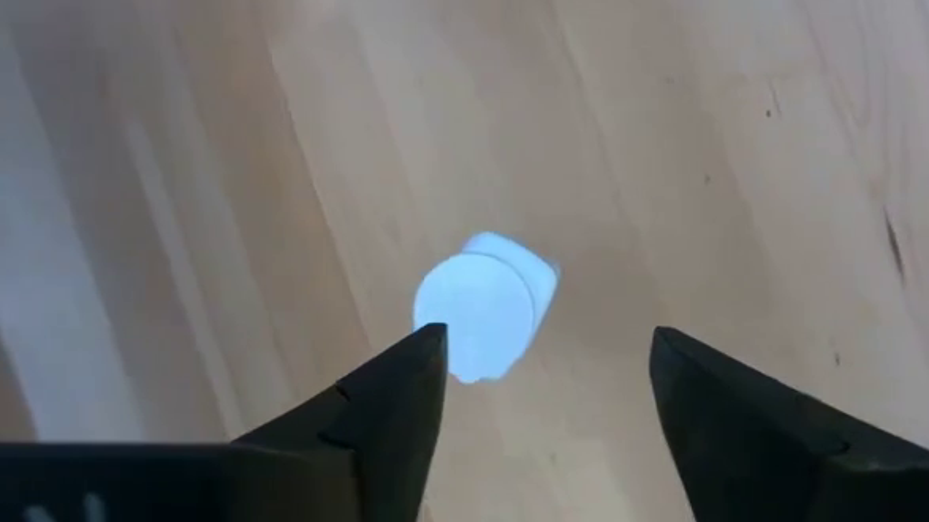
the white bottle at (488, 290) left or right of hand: Left.
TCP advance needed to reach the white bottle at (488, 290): 5 cm.
